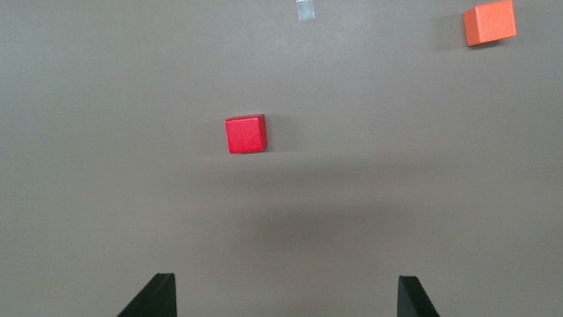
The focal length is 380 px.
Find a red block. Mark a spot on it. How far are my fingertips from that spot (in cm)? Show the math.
Where the fingertips would meet: at (288, 284), depth ≈ 16.4 cm
Red block: at (247, 137), depth ≈ 53.5 cm
Ahead = object depth − fingertip depth = 53.5 − 16.4 = 37.1 cm
Right of the fingertips ≈ -8.2 cm
Down from the fingertips ≈ -6.8 cm
Straight-line distance = √(ahead² + right² + down²) = √(37.1² + (-8.2)² + (-6.8)²) = 38.6 cm
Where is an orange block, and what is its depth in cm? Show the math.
Location: (489, 22)
Edges: (486, 4), (493, 41)
Size in pixels = √((493 − 486)² + (41 − 4)²) = 38 px
Actual size ≈ 5.0 cm
Depth = focal length × actual size ÷ size in pixels = 380 × 5.0 ÷ 38 = 50.0 cm
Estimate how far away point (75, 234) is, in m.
0.614
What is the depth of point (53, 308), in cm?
63.5
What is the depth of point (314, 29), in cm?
55.5
